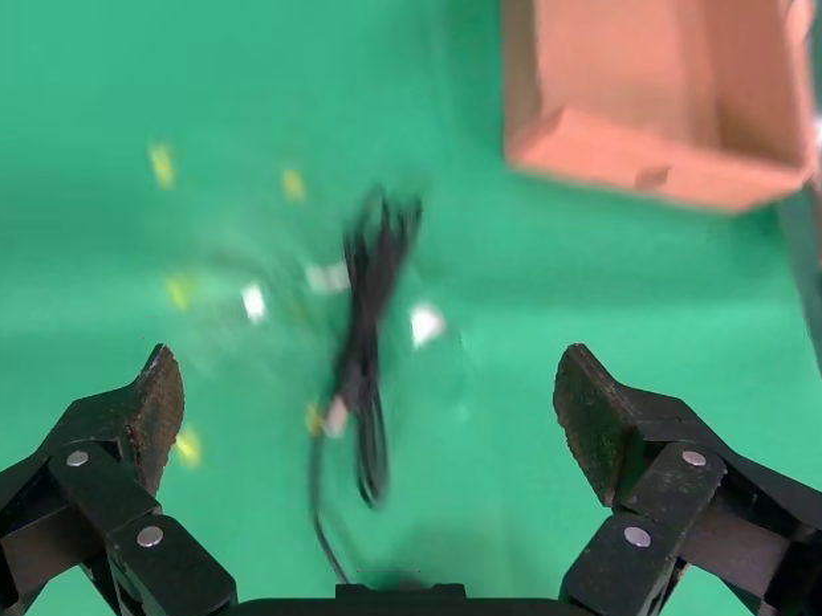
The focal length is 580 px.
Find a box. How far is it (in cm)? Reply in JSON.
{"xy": [664, 93], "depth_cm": 39.2}
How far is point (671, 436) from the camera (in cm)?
10.6
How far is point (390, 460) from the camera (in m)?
0.288
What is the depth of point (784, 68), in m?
0.366
